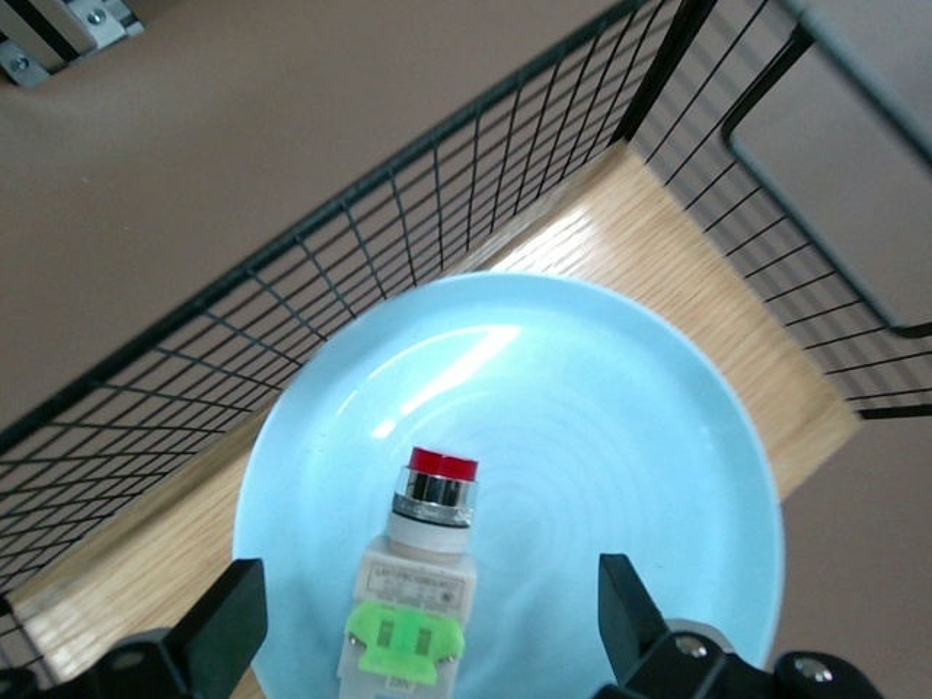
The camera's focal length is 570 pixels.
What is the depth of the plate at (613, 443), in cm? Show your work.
Actual size ≈ 18.6 cm
Edge pixels: (243, 485), (773, 485)
Size in the image = 773 - 243 = 530 px
Distance from the camera = focal length · actual size / size in the image = 570 · 18.6 / 530 = 20.0 cm
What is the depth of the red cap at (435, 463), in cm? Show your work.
Actual size ≈ 2.2 cm
Edge pixels: (412, 458), (475, 473)
Size in the image = √((475 - 412)² + (473 - 458)²) = 65 px
Distance from the camera = focal length · actual size / size in the image = 570 · 2.2 / 65 = 19.3 cm
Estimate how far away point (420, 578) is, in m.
0.175
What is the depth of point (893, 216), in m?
0.474
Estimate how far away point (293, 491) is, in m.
0.197
